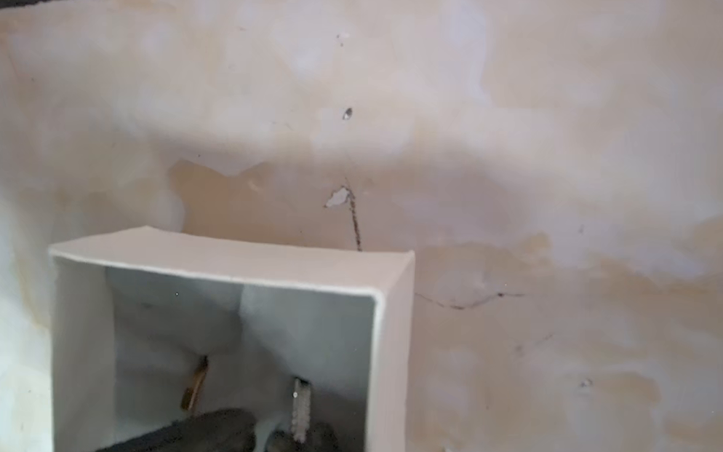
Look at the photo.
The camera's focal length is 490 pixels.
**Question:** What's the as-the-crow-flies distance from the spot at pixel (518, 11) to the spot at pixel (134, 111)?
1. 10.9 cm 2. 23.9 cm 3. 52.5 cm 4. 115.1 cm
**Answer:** 1.

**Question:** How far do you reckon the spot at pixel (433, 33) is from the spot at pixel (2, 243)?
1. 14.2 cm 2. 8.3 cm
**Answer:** 1.

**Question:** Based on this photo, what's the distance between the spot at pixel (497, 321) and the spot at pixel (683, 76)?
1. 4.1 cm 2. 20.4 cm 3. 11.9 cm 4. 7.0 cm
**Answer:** 4.

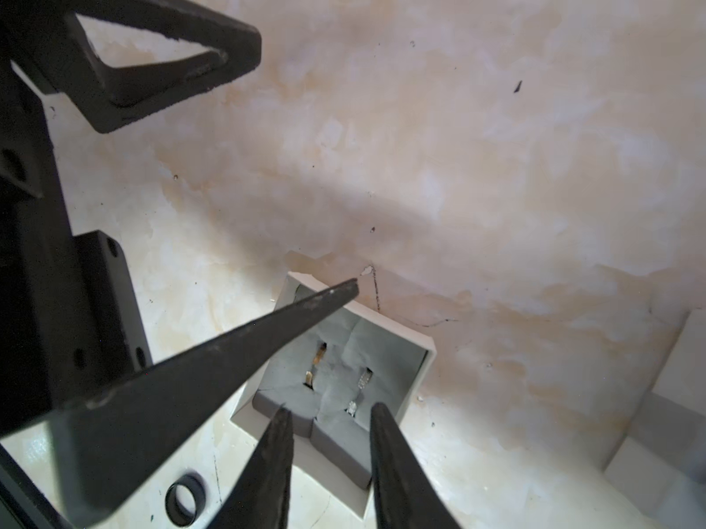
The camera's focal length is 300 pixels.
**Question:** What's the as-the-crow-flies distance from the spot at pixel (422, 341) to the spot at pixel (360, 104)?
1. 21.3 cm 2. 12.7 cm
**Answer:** 2.

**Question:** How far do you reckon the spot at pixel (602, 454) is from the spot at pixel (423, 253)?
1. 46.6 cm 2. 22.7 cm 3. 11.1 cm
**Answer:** 3.

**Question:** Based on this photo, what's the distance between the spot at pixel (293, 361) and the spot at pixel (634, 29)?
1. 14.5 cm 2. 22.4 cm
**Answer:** 2.

